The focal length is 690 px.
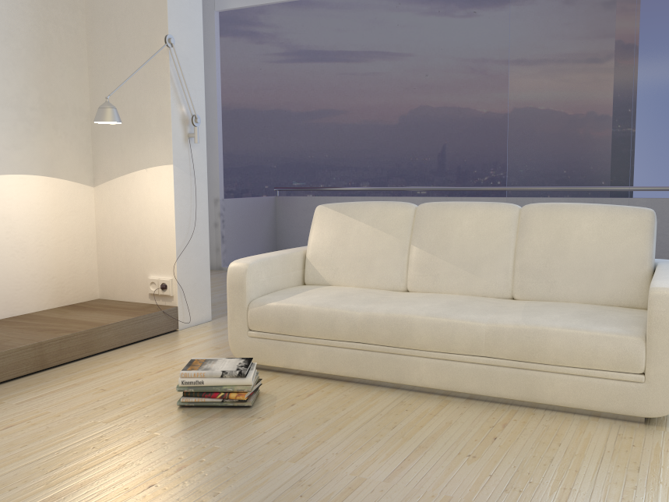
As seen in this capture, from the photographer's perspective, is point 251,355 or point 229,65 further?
point 229,65

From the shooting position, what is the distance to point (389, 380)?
3252 millimetres

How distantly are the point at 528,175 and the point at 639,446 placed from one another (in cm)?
373

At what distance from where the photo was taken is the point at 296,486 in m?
2.24

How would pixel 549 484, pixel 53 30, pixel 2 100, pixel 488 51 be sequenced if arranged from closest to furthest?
pixel 549 484 → pixel 2 100 → pixel 53 30 → pixel 488 51

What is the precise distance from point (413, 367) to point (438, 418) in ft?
1.20

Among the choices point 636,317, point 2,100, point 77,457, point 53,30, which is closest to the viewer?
point 77,457

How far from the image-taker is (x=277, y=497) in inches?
85.1

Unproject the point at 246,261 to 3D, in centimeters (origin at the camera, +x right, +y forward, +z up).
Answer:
(-46, 364, -6)

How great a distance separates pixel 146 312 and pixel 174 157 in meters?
1.01

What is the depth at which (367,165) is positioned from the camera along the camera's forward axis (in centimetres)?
1127

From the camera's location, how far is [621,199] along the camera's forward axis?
5.64m

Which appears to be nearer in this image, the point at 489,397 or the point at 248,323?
the point at 489,397

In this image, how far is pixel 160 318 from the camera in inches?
173

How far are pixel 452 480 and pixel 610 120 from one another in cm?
424

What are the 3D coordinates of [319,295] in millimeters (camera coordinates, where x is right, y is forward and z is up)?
(-77, 3586, -233)

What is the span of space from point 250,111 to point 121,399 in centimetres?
815

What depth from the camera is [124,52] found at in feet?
14.9

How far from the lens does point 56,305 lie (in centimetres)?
454

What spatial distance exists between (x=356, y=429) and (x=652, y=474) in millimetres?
1072

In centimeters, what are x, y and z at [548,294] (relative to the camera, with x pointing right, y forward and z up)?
(106, 340, -21)

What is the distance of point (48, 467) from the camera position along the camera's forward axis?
241cm

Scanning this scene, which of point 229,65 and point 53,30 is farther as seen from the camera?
point 229,65
